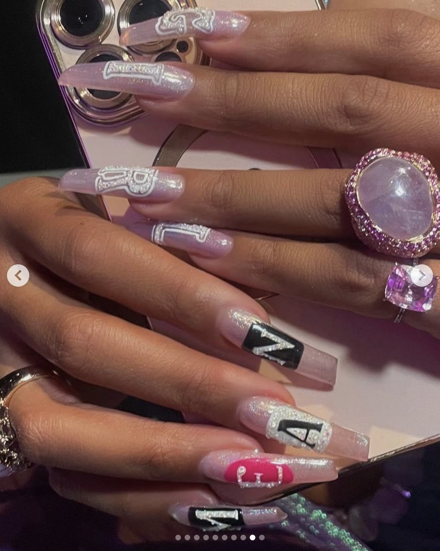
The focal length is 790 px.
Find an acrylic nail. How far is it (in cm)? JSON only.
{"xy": [130, 78], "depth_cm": 18.7}
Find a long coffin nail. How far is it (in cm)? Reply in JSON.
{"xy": [265, 469], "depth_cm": 18.1}
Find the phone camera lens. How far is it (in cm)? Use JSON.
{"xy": [103, 94], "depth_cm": 19.4}
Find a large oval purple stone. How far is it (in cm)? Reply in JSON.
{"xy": [396, 198], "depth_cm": 17.3}
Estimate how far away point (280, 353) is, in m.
0.185
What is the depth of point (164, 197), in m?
0.187
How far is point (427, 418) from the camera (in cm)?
18.6
